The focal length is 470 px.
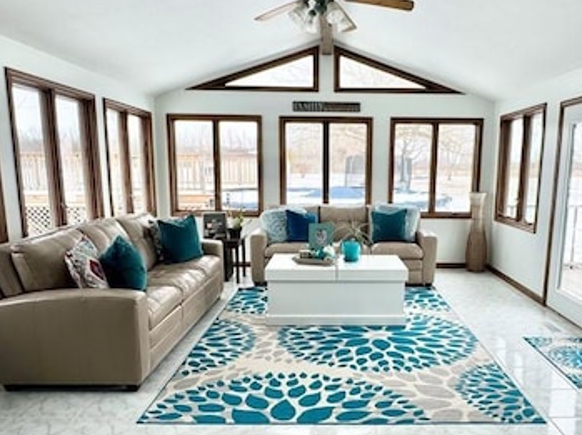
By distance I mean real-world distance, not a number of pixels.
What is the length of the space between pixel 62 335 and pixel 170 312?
0.75 meters

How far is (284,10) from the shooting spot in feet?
11.6

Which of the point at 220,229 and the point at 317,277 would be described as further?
the point at 220,229

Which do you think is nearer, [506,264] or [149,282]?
[149,282]

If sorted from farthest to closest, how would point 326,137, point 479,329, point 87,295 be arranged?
1. point 326,137
2. point 479,329
3. point 87,295

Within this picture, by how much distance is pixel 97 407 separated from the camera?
290 centimetres

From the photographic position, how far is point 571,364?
124 inches

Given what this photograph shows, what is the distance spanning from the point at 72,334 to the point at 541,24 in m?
3.95

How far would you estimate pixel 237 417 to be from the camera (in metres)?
2.67

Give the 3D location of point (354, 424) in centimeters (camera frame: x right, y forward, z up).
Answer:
(36, 253, -115)

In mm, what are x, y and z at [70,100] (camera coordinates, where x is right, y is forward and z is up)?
(-2098, 4955, 1114)

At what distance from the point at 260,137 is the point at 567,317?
14.4 feet

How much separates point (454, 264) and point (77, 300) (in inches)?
196

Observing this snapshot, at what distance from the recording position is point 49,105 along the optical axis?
4.48 meters

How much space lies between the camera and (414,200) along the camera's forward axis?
6493 millimetres

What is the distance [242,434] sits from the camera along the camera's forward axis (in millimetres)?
2501

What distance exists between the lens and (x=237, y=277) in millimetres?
5815

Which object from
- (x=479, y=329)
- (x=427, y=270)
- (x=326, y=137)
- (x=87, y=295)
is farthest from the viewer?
(x=326, y=137)

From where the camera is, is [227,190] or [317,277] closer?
[317,277]

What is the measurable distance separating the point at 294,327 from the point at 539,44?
10.5 ft

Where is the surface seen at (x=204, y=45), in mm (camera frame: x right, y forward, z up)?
(-853, 5115, 1751)

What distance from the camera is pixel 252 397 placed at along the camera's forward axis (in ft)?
9.50

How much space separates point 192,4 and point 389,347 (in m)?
3.16
